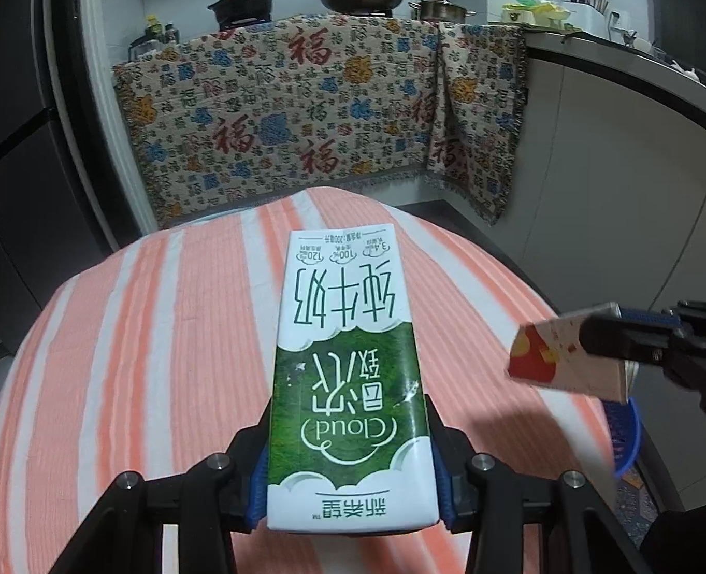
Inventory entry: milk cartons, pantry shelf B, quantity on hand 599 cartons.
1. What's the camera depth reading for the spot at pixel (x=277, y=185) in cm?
Approximately 93.6 centimetres.
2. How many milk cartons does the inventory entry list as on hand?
The entry lists 599 cartons on hand.
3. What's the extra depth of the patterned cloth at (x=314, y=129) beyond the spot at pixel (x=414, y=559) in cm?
Approximately 72.2 centimetres.
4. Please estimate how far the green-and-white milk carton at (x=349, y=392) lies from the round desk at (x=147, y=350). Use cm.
Approximately 25.7 centimetres.
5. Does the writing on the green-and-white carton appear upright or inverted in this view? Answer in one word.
Inverted
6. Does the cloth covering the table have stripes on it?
Yes, the tablecloth has stripes.
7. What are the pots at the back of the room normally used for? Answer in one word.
Cooking
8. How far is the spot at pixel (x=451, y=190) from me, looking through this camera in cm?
Approximately 110.9 centimetres.
